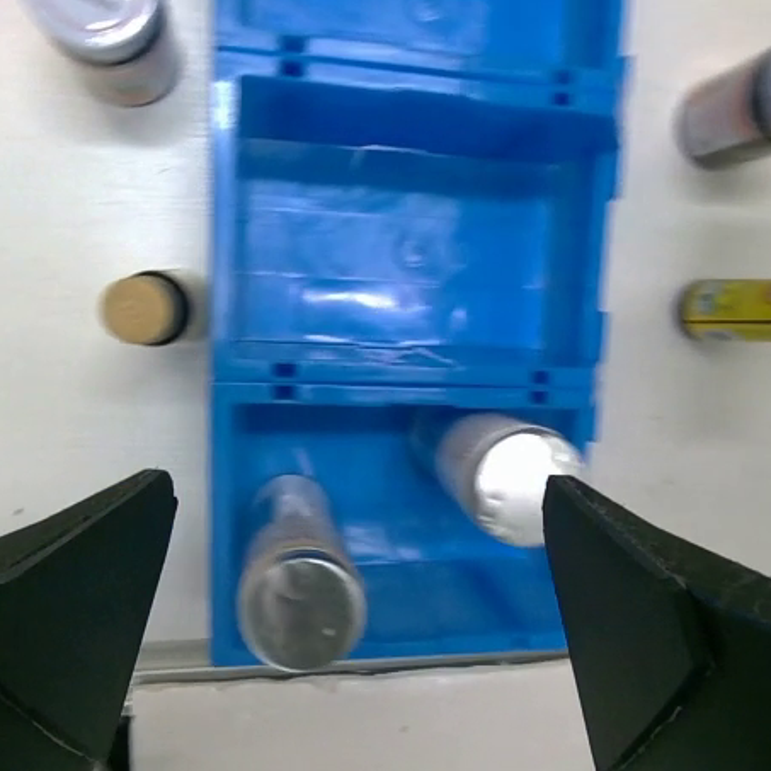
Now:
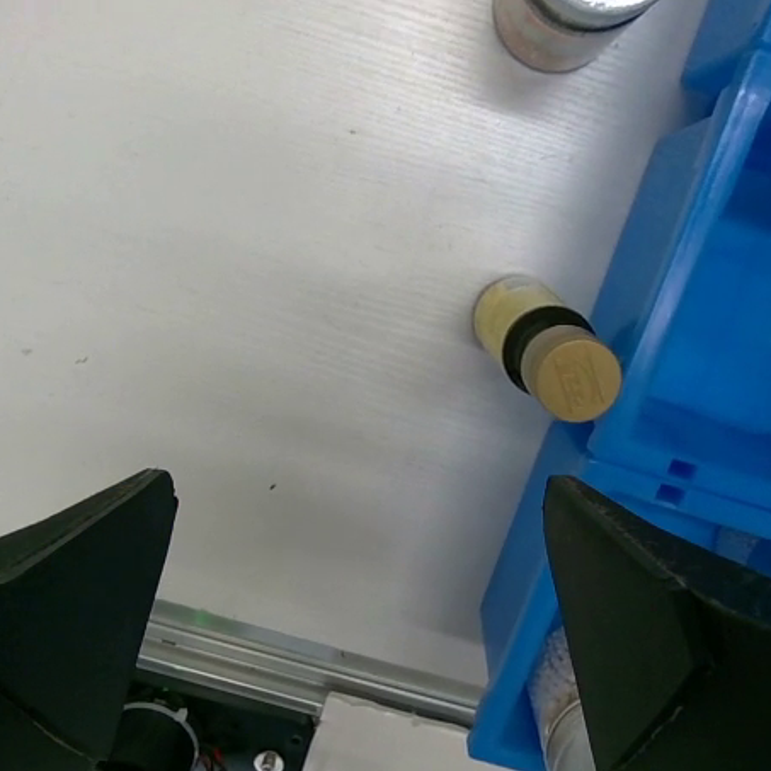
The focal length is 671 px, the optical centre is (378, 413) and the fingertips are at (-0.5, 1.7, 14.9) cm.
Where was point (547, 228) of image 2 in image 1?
[183, 228]
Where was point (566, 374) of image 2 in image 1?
[123, 304]
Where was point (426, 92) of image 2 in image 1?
[45, 144]
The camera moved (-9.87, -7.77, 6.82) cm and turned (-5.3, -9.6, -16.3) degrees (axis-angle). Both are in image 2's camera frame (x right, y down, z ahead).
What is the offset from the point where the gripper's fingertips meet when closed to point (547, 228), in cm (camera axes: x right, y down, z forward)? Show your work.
In image 1: (183, 228)
Lens distortion: small
Corrected for the turn = (183, 228) rotated by (5.3, 9.6, 16.3) degrees = (363, 134)
Disparity in x = 363 - 547 = -184 px
Pixels from centre = 363 - 378 = -15 px
Depth = (focal length * move right - pixels from centre * move ahead) / disparity = (671 * (-9.87) - (-15) * 6.82) / (-184) = (-6622.77 - (-102.3)) / (-184) = -6520.47 / (-184) = 35.4 cm
Right of the camera = (x - centre x) * depth / focal length = (547 - 378) * 35.4 / 671 = 8.9 cm
Down from the camera = (y - centre y) * depth / focal length = (228 - 413) * 35.4 / 671 = -9.8 cm
From the fingertips = (right, down, depth) - fingertips = (8.9, -9.8, 35.4) - (-0.5, 1.7, 14.9) = (9.4, -11.5, 20.5) cm
Would closing now pinch that exact spot? no
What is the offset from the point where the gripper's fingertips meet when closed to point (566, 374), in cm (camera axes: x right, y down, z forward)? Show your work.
In image 1: (123, 304)
Lens distortion: small
Corrected for the turn = (123, 304) rotated by (5.3, 9.6, 16.3) degrees = (287, 195)
Disparity in x = 287 - 566 = -279 px
Pixels from centre = 287 - 378 = -91 px
Depth = (focal length * move right - pixels from centre * move ahead) / disparity = (671 * (-9.87) - (-91) * 6.82) / (-279) = (-6622.77 - (-620.62)) / (-279) = -6002.15 / (-279) = 21.5 cm
Right of the camera = (x - centre x) * depth / focal length = (566 - 378) * 21.5 / 671 = 6.0 cm
Down from the camera = (y - centre y) * depth / focal length = (374 - 413) * 21.5 / 671 = -1.2 cm
From the fingertips = (right, down, depth) - fingertips = (6.0, -1.2, 21.5) - (-0.5, 1.7, 14.9) = (6.5, -2.9, 6.6) cm
Would closing now pinch that exact spot? no
